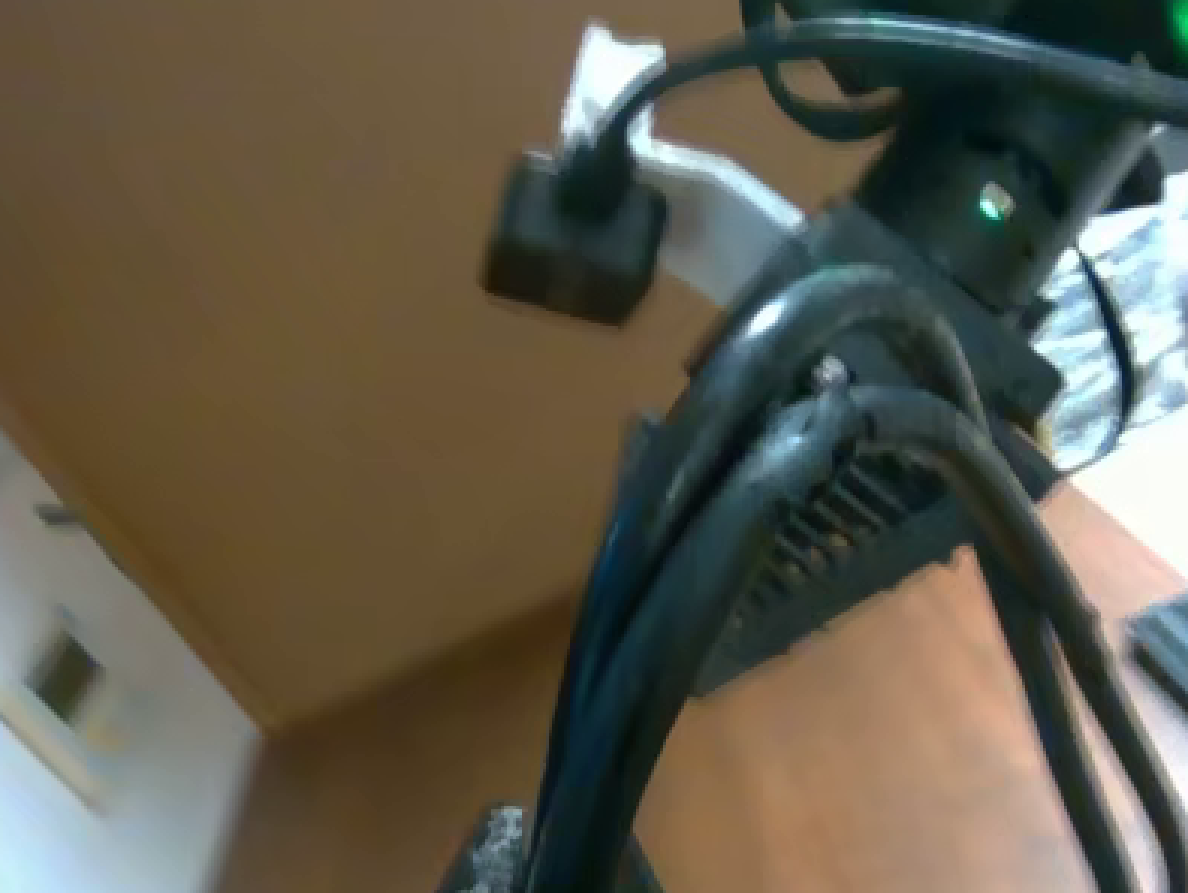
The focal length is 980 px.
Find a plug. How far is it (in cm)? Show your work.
Position in the image: (580, 227)
Opposite edges: (498, 213), (654, 257)
Size in the image = √((654 − 498)² + (257 − 213)²) = 162 px
Physical size ≈ 3.8 cm
Distance from the camera = focal length × physical size / size in the image = 980 × 3.8 / 162 = 23.0 cm
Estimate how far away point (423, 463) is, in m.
0.926
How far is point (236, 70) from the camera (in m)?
0.775
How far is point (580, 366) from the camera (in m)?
0.886
